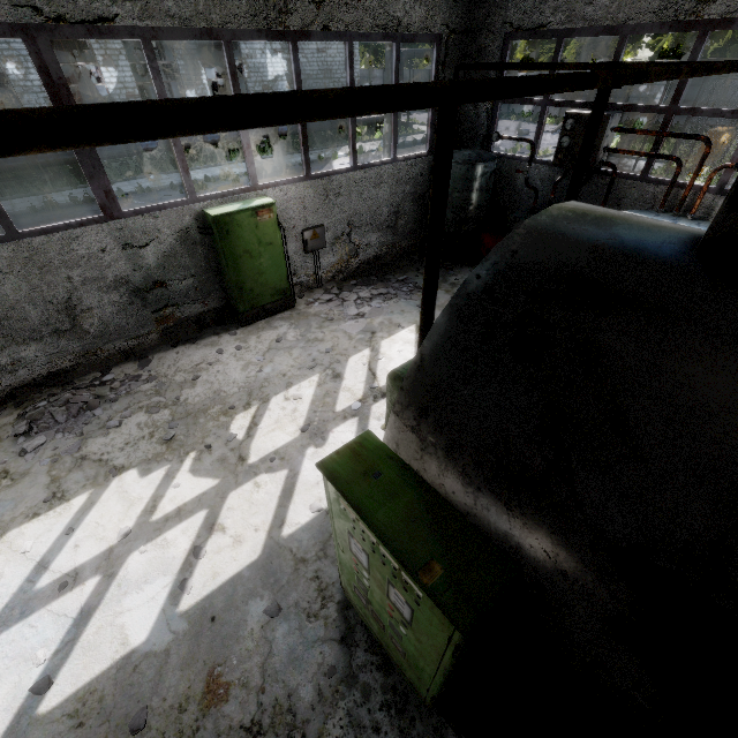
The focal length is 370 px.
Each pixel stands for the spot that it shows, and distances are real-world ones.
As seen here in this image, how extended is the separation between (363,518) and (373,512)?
0.23 feet

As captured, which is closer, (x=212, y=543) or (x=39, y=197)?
(x=212, y=543)

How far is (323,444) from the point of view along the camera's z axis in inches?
231

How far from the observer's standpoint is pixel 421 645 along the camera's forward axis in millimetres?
2592

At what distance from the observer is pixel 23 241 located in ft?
18.9

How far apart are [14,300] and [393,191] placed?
8.45 m

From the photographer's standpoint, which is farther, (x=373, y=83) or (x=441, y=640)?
(x=373, y=83)

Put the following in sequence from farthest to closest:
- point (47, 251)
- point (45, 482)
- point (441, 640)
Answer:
1. point (47, 251)
2. point (45, 482)
3. point (441, 640)

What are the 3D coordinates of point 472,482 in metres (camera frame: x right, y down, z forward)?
(0.69, 0.76, 2.46)

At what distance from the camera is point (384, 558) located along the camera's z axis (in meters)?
2.40

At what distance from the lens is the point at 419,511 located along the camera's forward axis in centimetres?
234

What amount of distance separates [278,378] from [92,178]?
440 cm

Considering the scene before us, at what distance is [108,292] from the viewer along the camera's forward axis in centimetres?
685

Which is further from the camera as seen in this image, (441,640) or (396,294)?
(396,294)

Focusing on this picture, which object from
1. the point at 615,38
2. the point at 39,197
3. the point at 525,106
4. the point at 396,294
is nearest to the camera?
the point at 396,294

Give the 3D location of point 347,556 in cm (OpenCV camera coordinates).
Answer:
(-18, 162, 319)

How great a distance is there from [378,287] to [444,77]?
546 centimetres

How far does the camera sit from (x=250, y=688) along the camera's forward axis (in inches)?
141

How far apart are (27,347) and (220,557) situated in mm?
5316

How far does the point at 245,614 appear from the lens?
4.07m

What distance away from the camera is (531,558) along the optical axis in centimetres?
223

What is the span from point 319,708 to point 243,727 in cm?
70

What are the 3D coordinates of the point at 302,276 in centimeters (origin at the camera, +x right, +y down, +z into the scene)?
(-170, -238, 945)
